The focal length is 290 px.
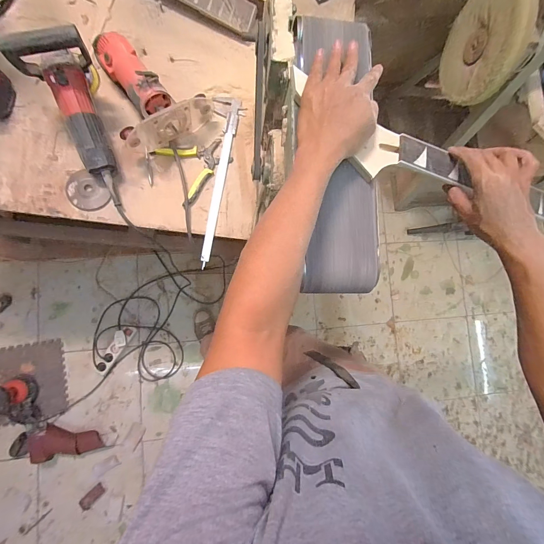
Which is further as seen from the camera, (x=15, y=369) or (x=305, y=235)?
(x=15, y=369)

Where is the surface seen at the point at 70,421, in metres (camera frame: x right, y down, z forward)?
(-0.813, 0.601, 1.150)

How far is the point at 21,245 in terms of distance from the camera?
1144 millimetres

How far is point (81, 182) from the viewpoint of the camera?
593mm

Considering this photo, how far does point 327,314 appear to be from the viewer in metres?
1.359

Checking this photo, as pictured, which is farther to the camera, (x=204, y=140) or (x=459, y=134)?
(x=459, y=134)

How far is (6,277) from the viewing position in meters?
1.163

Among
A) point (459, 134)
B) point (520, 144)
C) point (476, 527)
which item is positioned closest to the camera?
point (476, 527)

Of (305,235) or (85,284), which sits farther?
(85,284)

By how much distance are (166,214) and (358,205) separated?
0.414m

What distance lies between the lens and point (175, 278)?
1.274m

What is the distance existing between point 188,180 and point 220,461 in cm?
56.7

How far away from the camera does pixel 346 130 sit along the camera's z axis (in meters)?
0.343

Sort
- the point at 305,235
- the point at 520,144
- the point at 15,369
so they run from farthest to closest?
the point at 520,144, the point at 15,369, the point at 305,235

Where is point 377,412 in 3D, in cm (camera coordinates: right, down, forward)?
(13.7, 18.2, 36.9)

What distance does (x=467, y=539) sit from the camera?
0.181 metres

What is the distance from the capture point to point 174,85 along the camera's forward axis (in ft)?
2.130

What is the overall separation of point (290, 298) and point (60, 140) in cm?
64.3

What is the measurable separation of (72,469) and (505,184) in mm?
1600

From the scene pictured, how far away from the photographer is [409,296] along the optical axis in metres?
1.403

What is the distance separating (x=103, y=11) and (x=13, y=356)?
1.235 m

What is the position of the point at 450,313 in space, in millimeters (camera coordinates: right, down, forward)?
(885, 206, 1413)

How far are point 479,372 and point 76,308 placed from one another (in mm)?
1883
